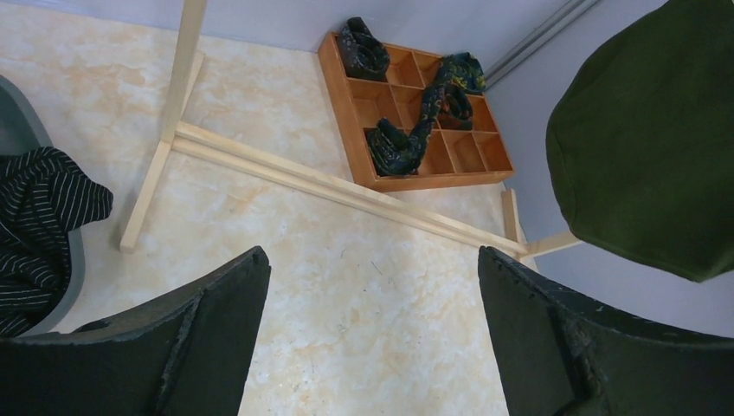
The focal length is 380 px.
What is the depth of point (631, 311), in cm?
67.8
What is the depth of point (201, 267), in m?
0.409
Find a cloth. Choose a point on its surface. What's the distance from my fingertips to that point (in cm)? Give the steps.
Where the fingertips would meet: at (373, 256), depth ≈ 14.9 cm
Cloth: at (52, 199), depth ≈ 30.1 cm
Forward = object depth − fingertip depth = 30.1 − 14.9 = 15.2 cm
Right of the fingertips ≈ -26.2 cm
Down from the fingertips ≈ -2.6 cm
Distance = √(forward² + right² + down²) = √(15.2² + (-26.2)² + (-2.6)²) = 30.4 cm
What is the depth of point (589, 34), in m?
0.693
